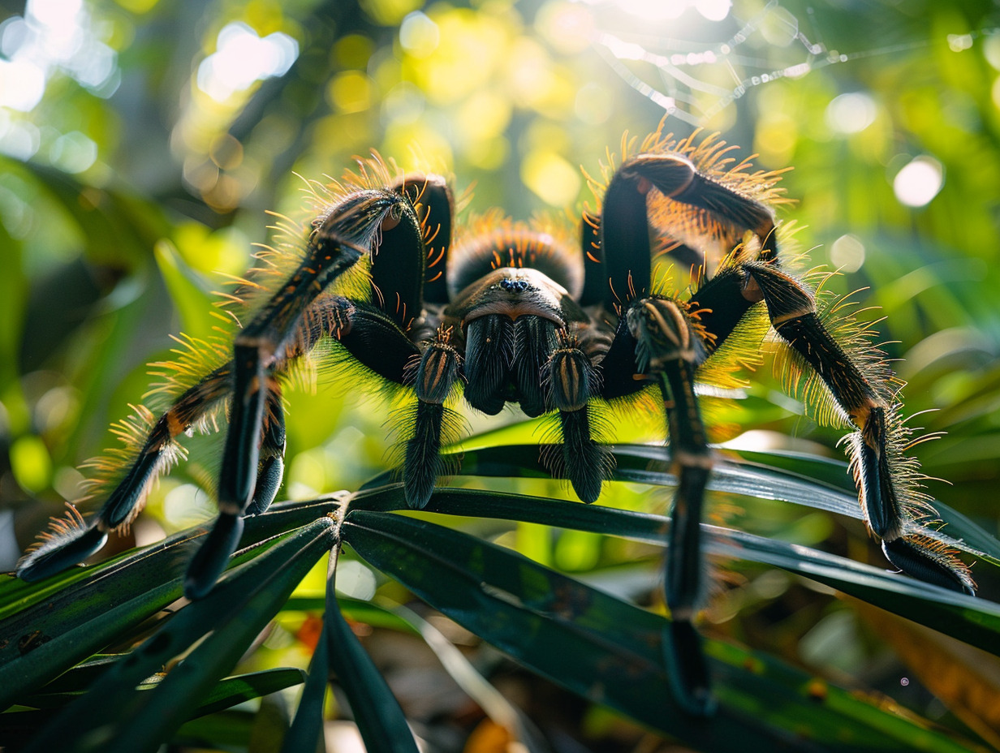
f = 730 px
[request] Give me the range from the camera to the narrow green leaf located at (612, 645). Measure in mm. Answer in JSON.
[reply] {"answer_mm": 105}
